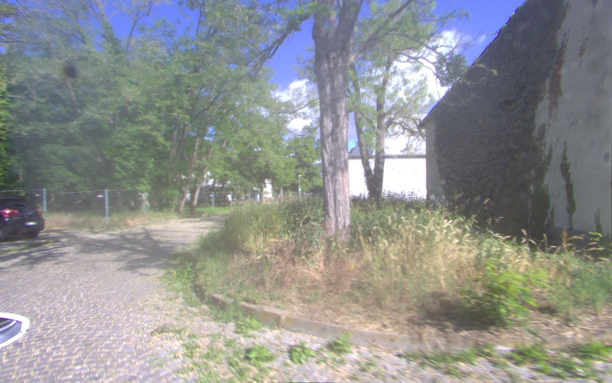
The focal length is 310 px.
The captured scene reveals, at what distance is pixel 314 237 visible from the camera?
15.7ft

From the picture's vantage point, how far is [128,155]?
1923 centimetres

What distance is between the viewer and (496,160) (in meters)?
8.39

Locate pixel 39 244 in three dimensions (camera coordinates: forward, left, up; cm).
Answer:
(1100, 938, -160)

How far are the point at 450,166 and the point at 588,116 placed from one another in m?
5.69

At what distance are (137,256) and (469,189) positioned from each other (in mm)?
10216

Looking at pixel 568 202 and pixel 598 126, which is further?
pixel 568 202

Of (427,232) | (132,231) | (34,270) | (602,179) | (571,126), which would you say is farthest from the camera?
(132,231)

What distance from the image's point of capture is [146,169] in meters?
20.3

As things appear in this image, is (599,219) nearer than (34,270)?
Yes

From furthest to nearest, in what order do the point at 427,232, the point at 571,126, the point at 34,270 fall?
1. the point at 34,270
2. the point at 571,126
3. the point at 427,232

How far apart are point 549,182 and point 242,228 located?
22.5 ft

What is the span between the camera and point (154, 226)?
17.2 m

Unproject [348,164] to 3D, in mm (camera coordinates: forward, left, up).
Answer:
(5147, -699, 511)

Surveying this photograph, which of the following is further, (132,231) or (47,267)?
(132,231)

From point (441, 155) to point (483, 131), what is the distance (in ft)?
10.9

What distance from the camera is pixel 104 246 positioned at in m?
10.2

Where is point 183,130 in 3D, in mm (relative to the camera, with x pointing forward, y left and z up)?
(21750, 8535, 4495)

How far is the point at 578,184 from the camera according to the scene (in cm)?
595

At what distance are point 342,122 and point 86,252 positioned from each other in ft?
27.6

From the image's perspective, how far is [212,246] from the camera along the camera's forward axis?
25.0 ft

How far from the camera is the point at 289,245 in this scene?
16.5 feet

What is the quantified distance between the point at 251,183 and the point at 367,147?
2381cm
